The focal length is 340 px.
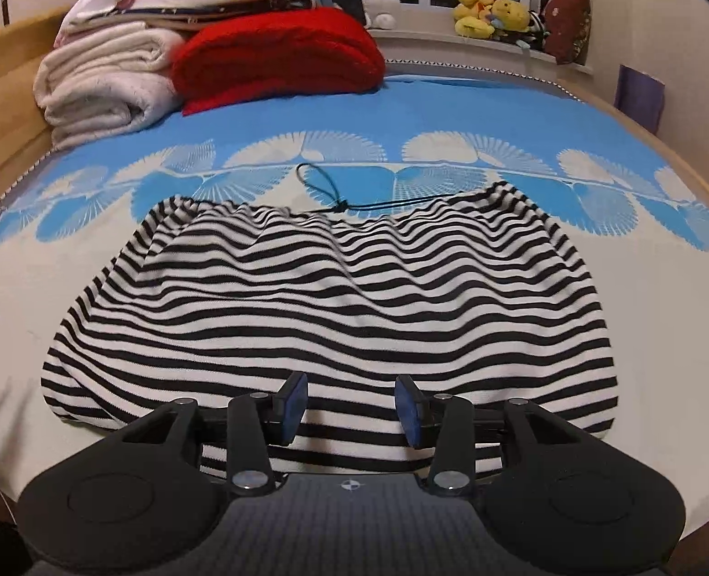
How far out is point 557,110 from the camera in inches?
30.47

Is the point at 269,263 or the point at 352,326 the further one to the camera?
the point at 269,263

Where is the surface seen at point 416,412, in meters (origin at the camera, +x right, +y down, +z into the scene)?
(0.019, 0.038, 0.097)

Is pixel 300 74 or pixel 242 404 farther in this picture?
pixel 300 74

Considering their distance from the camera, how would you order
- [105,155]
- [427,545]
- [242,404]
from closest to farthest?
[427,545], [242,404], [105,155]

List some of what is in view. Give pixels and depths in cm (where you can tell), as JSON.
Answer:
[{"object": "bed cover", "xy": [446, 109], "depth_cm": 70.4}, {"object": "thin dark cord", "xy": [327, 191]}, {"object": "folded red blanket", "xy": [277, 54], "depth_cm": 70.1}, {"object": "black-and-white striped garment", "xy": [327, 305], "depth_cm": 22.9}]

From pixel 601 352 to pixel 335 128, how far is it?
1.959 feet

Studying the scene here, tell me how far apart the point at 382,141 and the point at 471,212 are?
0.305 metres

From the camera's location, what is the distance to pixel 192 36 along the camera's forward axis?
73.3 centimetres

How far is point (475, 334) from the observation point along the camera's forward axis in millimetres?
218

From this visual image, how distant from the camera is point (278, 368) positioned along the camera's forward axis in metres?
0.195

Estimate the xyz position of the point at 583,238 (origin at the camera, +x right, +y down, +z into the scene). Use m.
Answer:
(0.299, -0.067, 0.369)

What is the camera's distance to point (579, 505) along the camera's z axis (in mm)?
41

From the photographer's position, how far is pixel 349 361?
8.08 inches

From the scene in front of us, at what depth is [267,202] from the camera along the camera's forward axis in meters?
0.443

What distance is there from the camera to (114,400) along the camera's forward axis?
18.8 centimetres

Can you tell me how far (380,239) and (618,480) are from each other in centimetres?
25.5

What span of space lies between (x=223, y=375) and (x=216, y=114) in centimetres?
82.0
